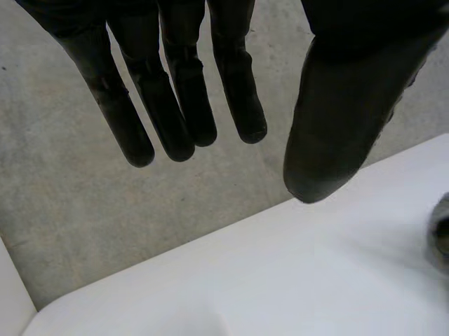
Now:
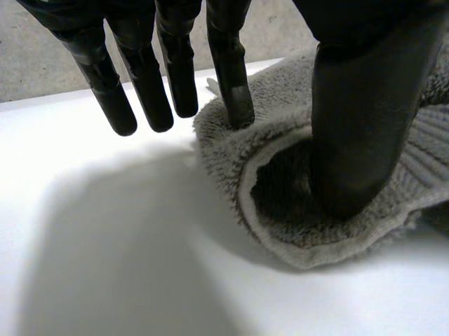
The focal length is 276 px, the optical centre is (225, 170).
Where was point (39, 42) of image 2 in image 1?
[207, 192]
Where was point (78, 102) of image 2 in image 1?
[247, 241]
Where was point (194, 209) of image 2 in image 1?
out of view
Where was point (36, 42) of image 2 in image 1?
[205, 192]
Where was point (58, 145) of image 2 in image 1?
[260, 301]
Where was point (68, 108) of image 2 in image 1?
[243, 251]
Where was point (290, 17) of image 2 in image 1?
[408, 110]
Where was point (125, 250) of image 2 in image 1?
out of view
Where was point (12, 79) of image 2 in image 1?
[190, 224]
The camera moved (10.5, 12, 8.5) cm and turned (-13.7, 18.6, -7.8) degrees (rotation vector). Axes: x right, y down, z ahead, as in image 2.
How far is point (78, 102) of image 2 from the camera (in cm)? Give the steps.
Match in image 1: (247, 241)
Lens distortion: small
Corrected for the turn = (247, 241) rotated by (13.7, -18.6, 7.8) degrees = (151, 170)
Shift in x = 151 - 78 = 73 px
Pixels from centre = 151 - 225 = -74 px
Depth = (focal length · move right - pixels from centre · move ahead) / shift = (276 · 10.5 - (-74) · 8.5) / 73 = (2898 - (-629)) / 73 = 3527 / 73 = 48.3 cm
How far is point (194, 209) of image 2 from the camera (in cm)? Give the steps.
Match in image 1: out of view, so can't triangulate
Depth ≈ 25.8 cm
